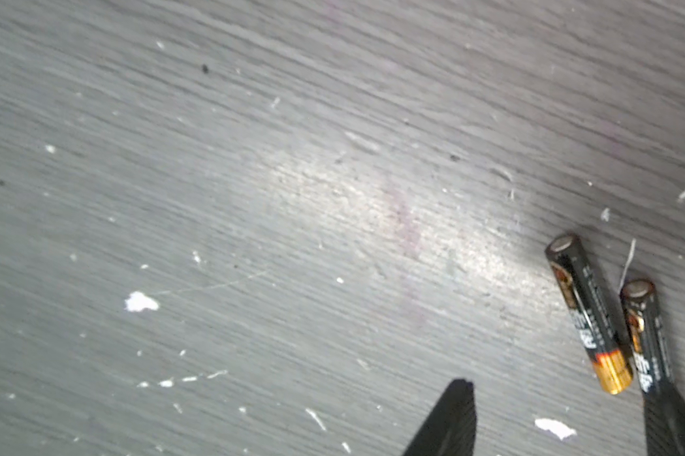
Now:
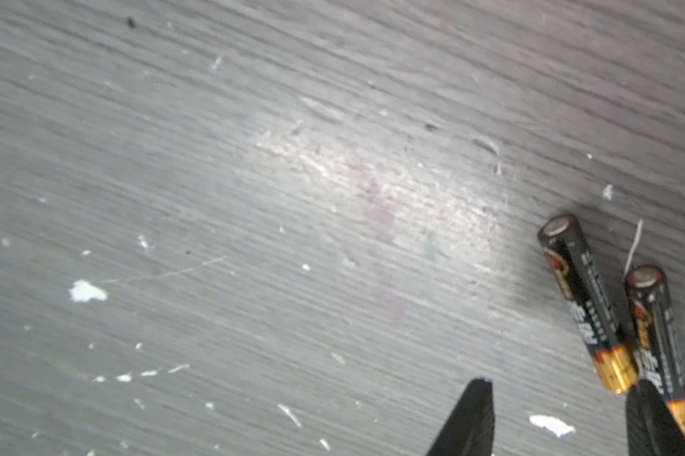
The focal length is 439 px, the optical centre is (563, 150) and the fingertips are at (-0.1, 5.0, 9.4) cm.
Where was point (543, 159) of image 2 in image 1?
[550, 186]
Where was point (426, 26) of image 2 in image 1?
[454, 74]
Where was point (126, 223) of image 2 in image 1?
[183, 240]
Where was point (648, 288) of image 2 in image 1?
[640, 297]
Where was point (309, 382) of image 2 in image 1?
[336, 387]
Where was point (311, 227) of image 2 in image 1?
[346, 244]
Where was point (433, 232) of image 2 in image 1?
[454, 249]
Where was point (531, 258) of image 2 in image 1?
[539, 272]
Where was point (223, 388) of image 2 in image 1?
[256, 393]
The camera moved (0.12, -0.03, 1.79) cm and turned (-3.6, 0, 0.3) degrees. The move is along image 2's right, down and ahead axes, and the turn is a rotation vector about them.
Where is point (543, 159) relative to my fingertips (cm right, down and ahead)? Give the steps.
Same point in image 1: (550, 186)
Lens distortion: small
With the camera's turn undone = (550, 186) rotated by (3.6, 0, -0.3) degrees = (550, 158)
Parallax in x = 550 − 543 = 7 px, too small to triangulate
Depth by eye ≈ 10.3 cm
Right of the camera = (x − centre x) × depth ÷ focal length = (543 − 563) × 10.3 ÷ 439 = -0.5 cm
Down from the camera = (y − centre y) × depth ÷ focal length = (159 − 150) × 10.3 ÷ 439 = 0.2 cm
Offset = (right, down, depth) − fingertips = (-0.5, 0.2, 10.3) − (-0.1, 5.0, 9.4) = (-0.4, -4.8, 0.9) cm
Would closing now pinch that exact spot? no
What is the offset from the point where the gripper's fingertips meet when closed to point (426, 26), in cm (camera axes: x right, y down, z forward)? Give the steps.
Same point in image 1: (454, 74)
Lens distortion: small
With the camera's turn undone = (454, 74) rotated by (3.6, 0, -0.3) degrees = (452, 46)
Parallax in x = 452 − 426 = 26 px
Pixels from centre = 452 − 563 = -111 px
Depth = (focal length × move right − pixels from centre × move ahead) ÷ parallax = (439 × 0.12 − (-111) × 1.79) ÷ 26 = (52.68 − (-198.69)) ÷ 26 = 251.37 ÷ 26 = 9.7 cm
Right of the camera = (x − centre x) × depth ÷ focal length = (426 − 563) × 9.7 ÷ 439 = -3.0 cm
Down from the camera = (y − centre y) × depth ÷ focal length = (26 − 150) × 9.7 ÷ 439 = -2.7 cm
Offset = (right, down, depth) − fingertips = (-3.0, -2.7, 9.7) − (-0.1, 5.0, 9.4) = (-2.9, -7.7, 0.3) cm
Would closing now pinch that exact spot? no
